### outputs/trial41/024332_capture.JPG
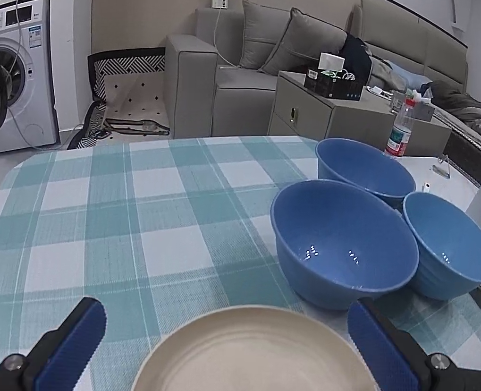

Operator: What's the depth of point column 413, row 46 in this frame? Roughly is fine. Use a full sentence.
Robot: The range from the camera to point column 413, row 46 is 83 inches.
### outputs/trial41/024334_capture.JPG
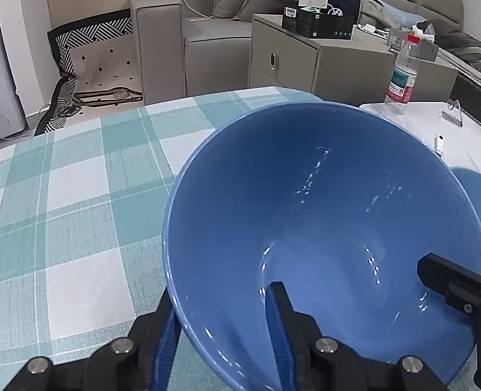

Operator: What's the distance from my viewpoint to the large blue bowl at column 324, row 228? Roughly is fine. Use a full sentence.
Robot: The distance between the camera and the large blue bowl at column 324, row 228 comes out to 8 inches.
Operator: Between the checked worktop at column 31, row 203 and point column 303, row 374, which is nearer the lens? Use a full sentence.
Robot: Comparing point column 303, row 374 with the checked worktop at column 31, row 203, the nearer to the camera is point column 303, row 374.
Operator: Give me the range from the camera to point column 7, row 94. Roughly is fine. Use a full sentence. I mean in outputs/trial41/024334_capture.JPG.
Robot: Along the camera's viewing axis, point column 7, row 94 is 40 inches out.
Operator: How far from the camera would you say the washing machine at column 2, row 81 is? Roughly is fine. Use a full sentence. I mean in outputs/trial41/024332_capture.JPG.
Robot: The camera is separated from the washing machine at column 2, row 81 by 35 inches.
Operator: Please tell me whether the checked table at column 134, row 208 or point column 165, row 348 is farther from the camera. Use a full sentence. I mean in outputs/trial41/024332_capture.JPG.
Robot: Comparing the checked table at column 134, row 208 with point column 165, row 348, the object at greater depth is the checked table at column 134, row 208.
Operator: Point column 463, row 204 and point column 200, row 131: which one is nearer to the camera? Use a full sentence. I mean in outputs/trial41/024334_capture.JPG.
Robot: Measured from the camera, the closer of point column 463, row 204 and point column 200, row 131 is point column 463, row 204.
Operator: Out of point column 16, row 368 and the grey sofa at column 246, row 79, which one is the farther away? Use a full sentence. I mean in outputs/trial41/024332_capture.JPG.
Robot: Seen from the camera, of point column 16, row 368 and the grey sofa at column 246, row 79 the further one is the grey sofa at column 246, row 79.
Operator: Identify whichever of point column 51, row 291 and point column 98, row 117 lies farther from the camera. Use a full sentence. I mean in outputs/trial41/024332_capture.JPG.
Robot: Checking point column 51, row 291 against point column 98, row 117, the farther from the camera turns out to be point column 98, row 117.
